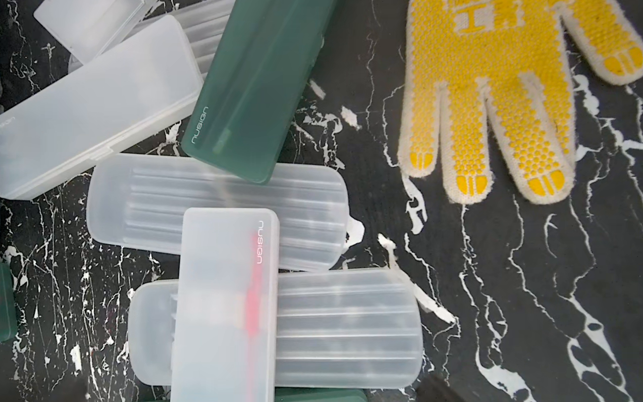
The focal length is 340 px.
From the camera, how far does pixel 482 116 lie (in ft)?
0.887

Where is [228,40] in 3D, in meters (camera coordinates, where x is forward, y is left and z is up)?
(0.243, 0.070, 0.111)

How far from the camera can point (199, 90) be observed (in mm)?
243

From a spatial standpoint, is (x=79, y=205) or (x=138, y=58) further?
(x=79, y=205)

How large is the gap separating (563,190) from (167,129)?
0.300 m

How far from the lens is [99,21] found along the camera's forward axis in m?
0.248

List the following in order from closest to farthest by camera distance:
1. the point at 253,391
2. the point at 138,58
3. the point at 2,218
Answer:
the point at 253,391 → the point at 138,58 → the point at 2,218

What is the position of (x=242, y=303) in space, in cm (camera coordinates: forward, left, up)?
(22.4, 5.5, -6.5)

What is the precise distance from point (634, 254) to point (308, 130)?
0.228 metres

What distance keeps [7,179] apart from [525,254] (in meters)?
0.402

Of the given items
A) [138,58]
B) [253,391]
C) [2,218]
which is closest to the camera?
[253,391]

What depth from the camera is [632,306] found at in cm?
26.4

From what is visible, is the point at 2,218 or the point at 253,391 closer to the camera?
the point at 253,391

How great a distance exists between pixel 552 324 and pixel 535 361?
0.025m

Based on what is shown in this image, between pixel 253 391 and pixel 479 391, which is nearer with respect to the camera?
pixel 253 391

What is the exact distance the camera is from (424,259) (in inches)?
10.61

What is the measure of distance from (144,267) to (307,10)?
232 millimetres

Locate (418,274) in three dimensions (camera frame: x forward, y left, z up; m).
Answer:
(0.269, -0.066, -0.051)

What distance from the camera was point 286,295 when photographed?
261mm

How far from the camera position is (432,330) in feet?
0.867

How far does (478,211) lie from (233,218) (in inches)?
6.93

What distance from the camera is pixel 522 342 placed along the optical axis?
26.2cm

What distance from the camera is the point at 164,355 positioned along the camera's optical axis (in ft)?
0.812
